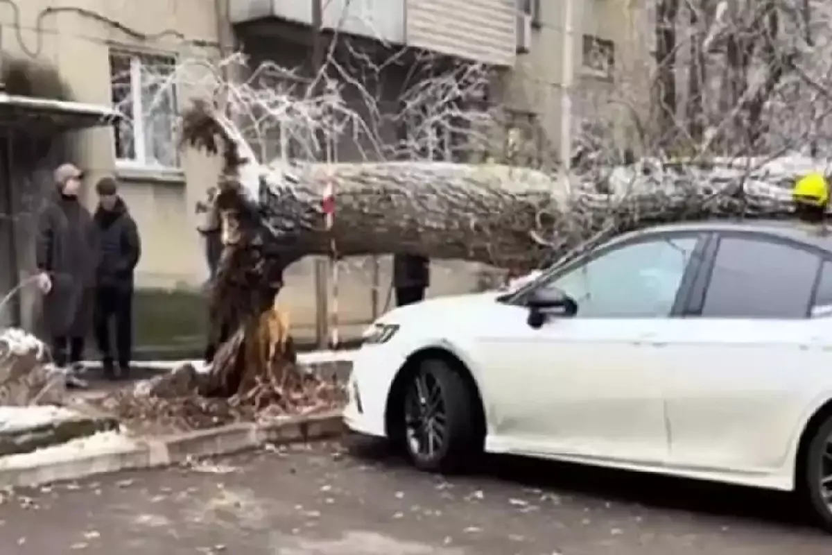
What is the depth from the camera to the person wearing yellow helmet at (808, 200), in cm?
713.7
